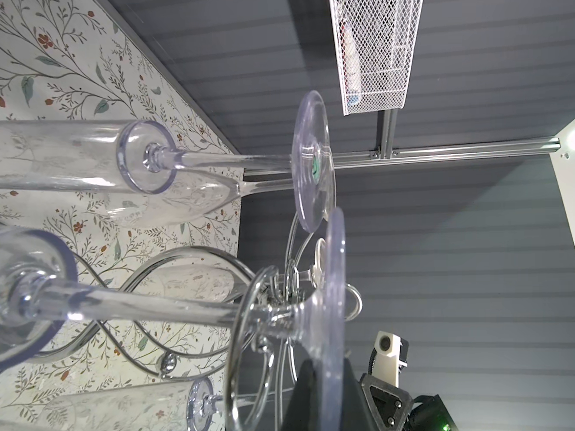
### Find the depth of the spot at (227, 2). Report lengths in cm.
48.6 cm.

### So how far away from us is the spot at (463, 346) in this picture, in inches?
28.0 in.

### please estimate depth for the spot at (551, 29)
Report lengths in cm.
45.2 cm.

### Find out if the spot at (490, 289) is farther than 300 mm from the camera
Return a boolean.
True

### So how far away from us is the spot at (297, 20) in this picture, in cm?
49.8 cm.

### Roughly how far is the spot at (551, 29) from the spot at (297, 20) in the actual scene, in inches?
17.6 in.

